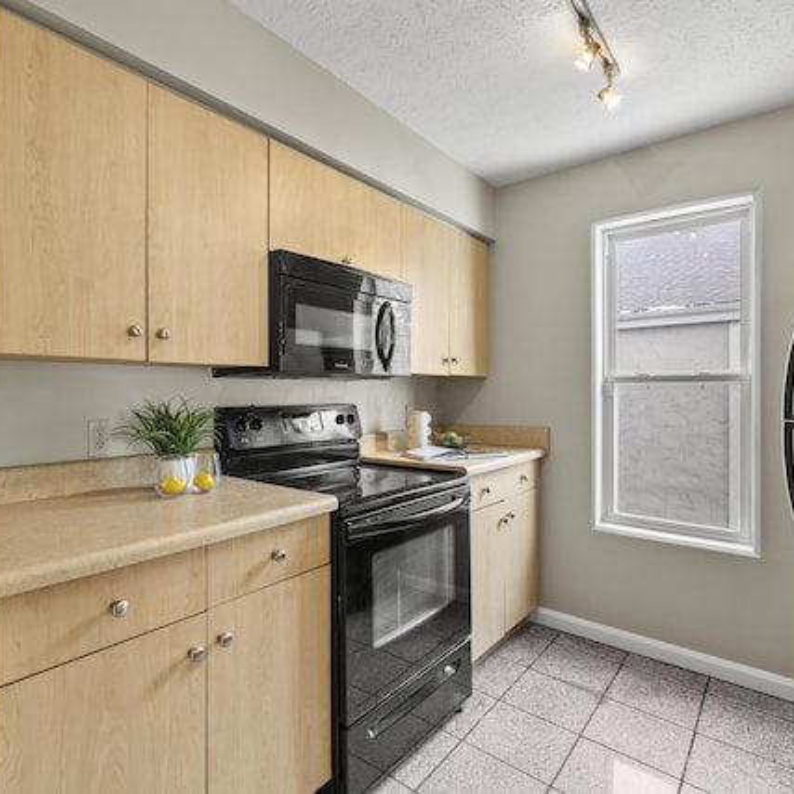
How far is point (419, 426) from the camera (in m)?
2.90
